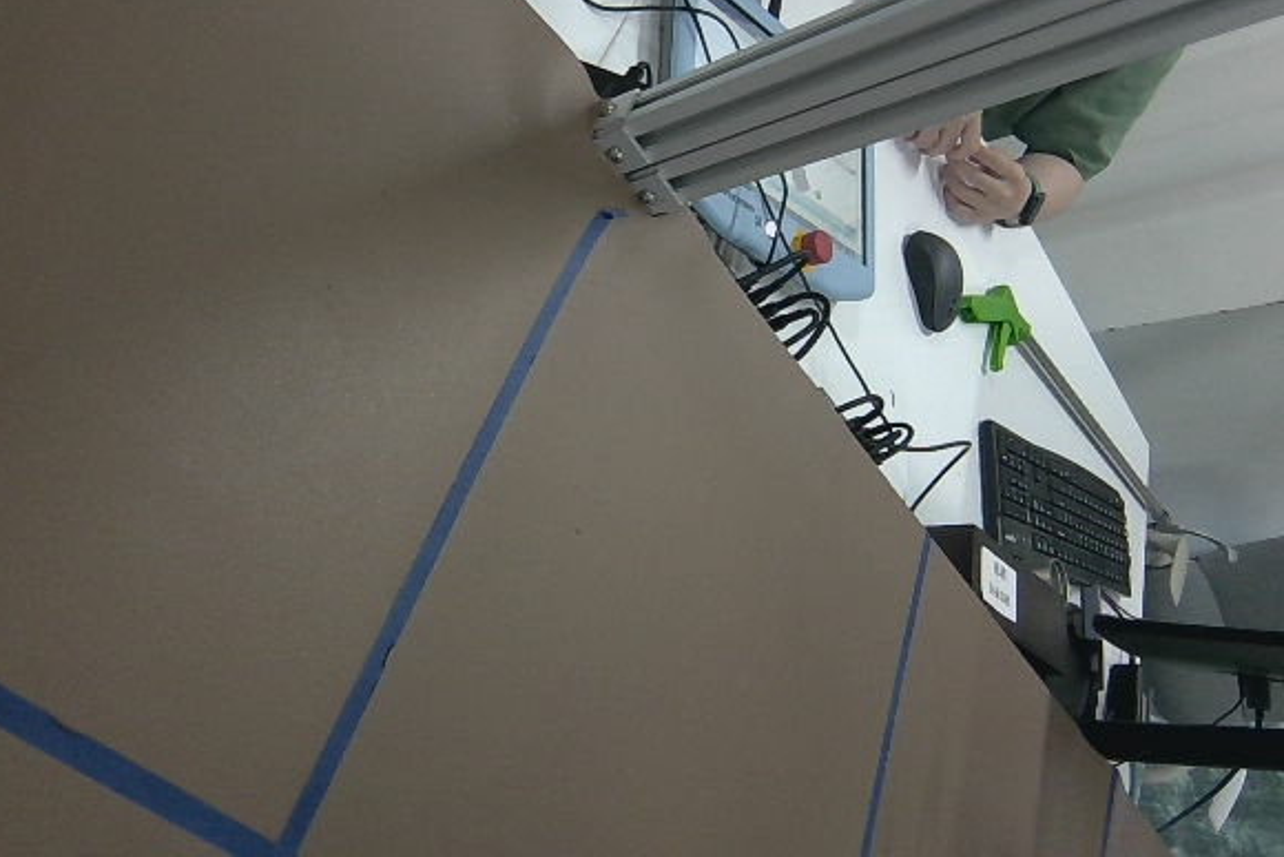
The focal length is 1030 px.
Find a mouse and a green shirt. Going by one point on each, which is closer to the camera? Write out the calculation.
Mouse: pixel (933, 260), depth ≈ 106.8 cm
Green shirt: pixel (1079, 120), depth ≈ 132.8 cm
Comparison: 106.8 < 132.8
Closer: mouse
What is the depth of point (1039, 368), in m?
1.314
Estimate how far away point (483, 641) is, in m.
0.454
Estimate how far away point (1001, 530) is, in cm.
109.8
